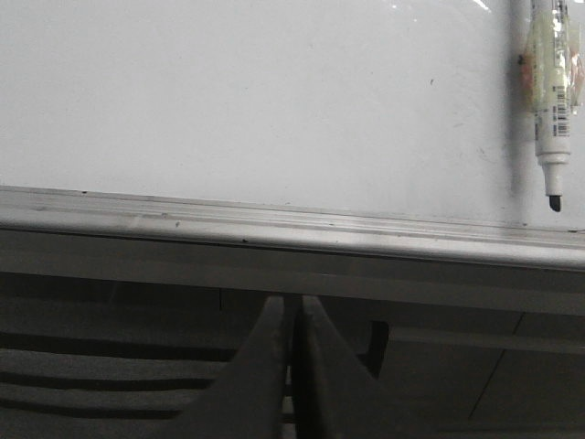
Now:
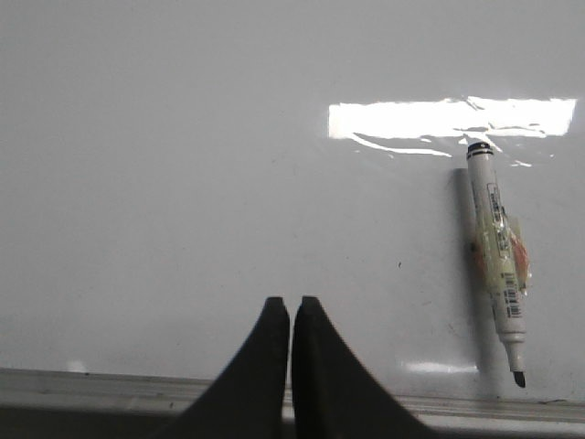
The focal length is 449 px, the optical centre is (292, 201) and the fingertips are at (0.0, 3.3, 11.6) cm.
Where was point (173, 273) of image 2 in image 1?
[171, 87]
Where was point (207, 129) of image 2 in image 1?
out of view
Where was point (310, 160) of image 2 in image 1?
out of view
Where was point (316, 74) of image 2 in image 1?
out of view
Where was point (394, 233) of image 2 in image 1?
[429, 44]
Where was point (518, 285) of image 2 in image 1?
[571, 101]
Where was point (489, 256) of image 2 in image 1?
[541, 67]
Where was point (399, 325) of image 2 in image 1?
[425, 148]
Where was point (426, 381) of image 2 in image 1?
[448, 207]
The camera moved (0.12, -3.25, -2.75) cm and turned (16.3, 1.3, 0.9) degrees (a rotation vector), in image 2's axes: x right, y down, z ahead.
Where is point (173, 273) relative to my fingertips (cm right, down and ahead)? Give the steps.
Match in image 1: (171, 87)
Lens distortion: small
Without the rotation = (171, 87) rotated by (-16.3, -1.3, -0.9) degrees = (163, 219)
Shift in y = 219 - 273 = -54 px
Pixels from centre = 219 - 201 = 18 px
Depth = (focal length · move down - pixels from centre · move ahead) / shift = (449 · (-3.25) - 18 · (-2.75)) / (-54) = (-1459.25 - (-49.5)) / (-54) = -1409.75 / (-54) = 26.1 cm
Right of the camera = (x - centre x) · depth / focal length = (173 - 292) · 26.1 / 449 = -6.9 cm
Down from the camera = (y - centre y) · depth / focal length = (273 - 201) · 26.1 / 449 = 4.2 cm
From the fingertips = (right, down, depth) - fingertips = (-6.9, 4.2, 26.1) - (0.0, 3.3, 11.6) = (-6.9, 0.9, 14.5) cm
Would the fingertips close on that exact spot? no
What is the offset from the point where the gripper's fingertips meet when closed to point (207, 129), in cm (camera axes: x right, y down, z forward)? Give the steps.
Match in image 1: out of view, so can't triangulate
Estimated depth ≈ 29.2 cm
Right of the camera = (x - centre x) · depth / focal length = (207 - 292) · 29.2 / 449 = -5.5 cm
Down from the camera = (y - centre y) · depth / focal length = (129 - 201) · 29.2 / 449 = -4.7 cm
From the fingertips = (right, down, depth) - fingertips = (-5.5, -4.7, 29.2) - (0.0, 3.3, 11.6) = (-5.5, -8.0, 17.6) cm
Would the fingertips close on that exact spot? no
